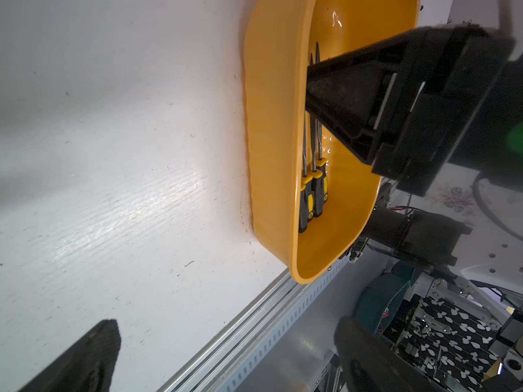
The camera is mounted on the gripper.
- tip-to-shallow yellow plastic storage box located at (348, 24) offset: right: 122 mm, up: 133 mm and forward: 220 mm
